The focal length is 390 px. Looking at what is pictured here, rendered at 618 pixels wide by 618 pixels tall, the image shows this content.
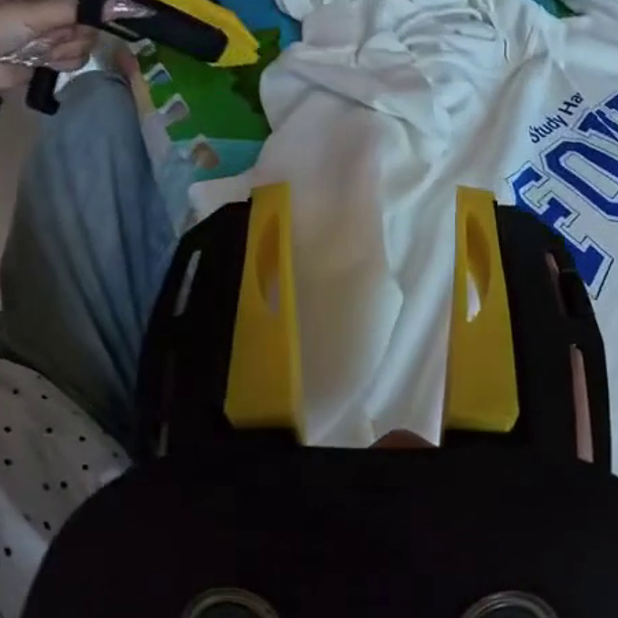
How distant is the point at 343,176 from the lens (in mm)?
248

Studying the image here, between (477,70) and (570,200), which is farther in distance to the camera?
(477,70)

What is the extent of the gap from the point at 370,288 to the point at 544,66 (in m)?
0.32

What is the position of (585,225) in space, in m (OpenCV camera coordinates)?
(0.190, -0.047, 0.220)

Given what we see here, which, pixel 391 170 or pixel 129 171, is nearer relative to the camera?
pixel 391 170

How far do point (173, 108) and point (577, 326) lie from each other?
380 millimetres

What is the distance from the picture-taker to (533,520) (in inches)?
1.87

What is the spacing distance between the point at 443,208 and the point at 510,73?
0.20 m

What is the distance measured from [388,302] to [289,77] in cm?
22.7

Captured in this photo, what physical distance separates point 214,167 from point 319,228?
12.2 centimetres

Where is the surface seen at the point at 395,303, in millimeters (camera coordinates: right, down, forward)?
(48, -2, 215)

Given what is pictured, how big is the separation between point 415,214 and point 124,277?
0.35m

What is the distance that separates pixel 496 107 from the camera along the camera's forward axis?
276mm

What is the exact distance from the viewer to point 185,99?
0.34 metres

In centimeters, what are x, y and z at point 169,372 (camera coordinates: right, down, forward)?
(-2.7, 1.3, 7.6)

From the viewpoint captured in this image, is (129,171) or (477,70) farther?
(129,171)

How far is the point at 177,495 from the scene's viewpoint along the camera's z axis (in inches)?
2.23

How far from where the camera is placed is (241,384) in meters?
0.07

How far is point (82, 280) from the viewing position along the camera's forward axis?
40.2 centimetres

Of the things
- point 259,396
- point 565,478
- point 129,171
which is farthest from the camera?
point 129,171

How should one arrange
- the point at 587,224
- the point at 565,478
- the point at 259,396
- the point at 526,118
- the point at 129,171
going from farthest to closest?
the point at 129,171, the point at 526,118, the point at 587,224, the point at 259,396, the point at 565,478

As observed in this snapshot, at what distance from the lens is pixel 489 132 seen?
26.3 centimetres

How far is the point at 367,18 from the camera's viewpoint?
1.037ft
